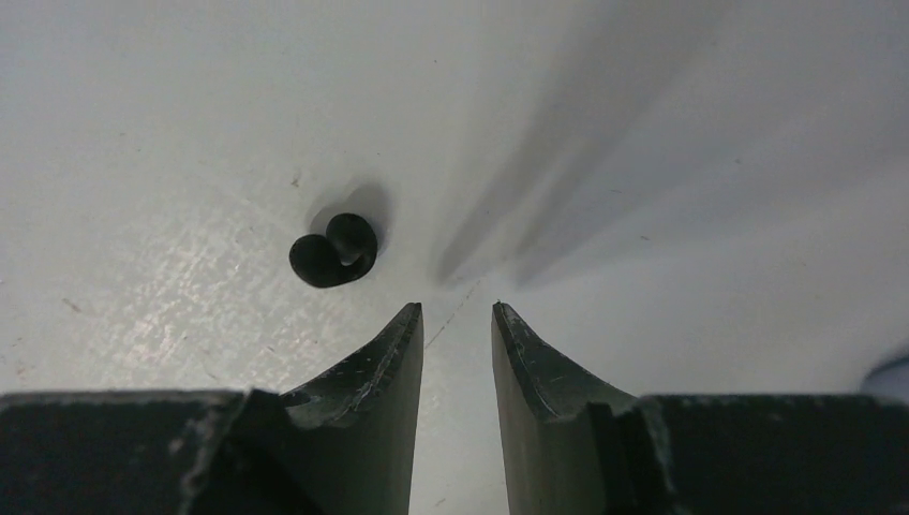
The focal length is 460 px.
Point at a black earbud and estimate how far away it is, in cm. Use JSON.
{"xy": [332, 258], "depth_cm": 14.1}
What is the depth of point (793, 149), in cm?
12.5
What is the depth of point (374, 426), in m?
0.06
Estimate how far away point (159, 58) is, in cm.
11.6
